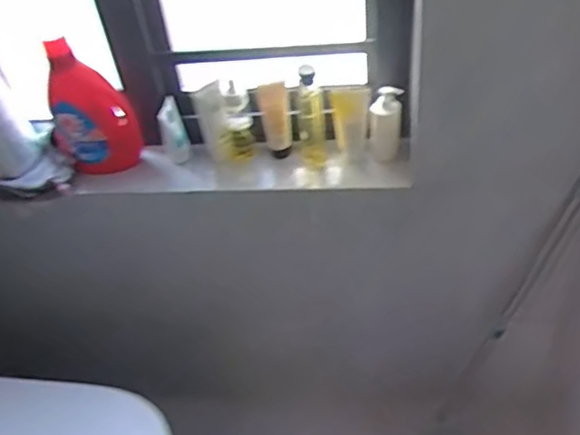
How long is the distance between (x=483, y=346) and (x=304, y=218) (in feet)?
1.65

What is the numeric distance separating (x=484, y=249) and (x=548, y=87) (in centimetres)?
38.7

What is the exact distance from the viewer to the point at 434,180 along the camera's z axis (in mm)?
1278

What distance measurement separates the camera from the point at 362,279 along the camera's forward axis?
149.3 centimetres

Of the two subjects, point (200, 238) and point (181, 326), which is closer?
point (200, 238)

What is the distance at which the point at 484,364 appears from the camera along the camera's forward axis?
146.7 centimetres

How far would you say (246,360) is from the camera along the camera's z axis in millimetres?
1653

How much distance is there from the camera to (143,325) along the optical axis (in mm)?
1654

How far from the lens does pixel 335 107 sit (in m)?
1.21

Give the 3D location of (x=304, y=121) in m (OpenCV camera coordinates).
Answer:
(0.028, -0.189, 1.222)

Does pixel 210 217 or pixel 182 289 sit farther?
pixel 182 289

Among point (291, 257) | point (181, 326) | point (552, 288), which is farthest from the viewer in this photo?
point (181, 326)

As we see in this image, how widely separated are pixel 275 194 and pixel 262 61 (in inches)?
11.41

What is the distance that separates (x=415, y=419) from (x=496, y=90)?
2.836 feet

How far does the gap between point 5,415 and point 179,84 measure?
0.75 metres

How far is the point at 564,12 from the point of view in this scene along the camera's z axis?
1035mm

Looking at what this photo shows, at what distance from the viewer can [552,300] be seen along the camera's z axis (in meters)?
1.36

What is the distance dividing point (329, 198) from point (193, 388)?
0.70 meters

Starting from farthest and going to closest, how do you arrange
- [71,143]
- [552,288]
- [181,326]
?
[181,326]
[552,288]
[71,143]

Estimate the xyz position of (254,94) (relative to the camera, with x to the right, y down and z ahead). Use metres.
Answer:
(-0.069, -0.240, 1.207)

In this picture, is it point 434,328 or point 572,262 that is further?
point 434,328

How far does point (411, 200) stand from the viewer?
52.19 inches

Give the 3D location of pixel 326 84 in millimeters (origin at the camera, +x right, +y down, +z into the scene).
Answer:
(69, -257, 1190)
